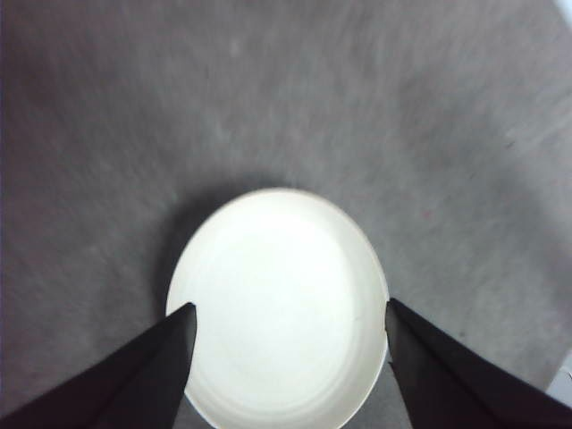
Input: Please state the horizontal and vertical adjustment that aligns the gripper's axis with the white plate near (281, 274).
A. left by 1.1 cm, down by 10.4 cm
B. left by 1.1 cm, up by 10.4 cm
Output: A
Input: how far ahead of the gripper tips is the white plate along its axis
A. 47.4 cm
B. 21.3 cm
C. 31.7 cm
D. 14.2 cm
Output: B
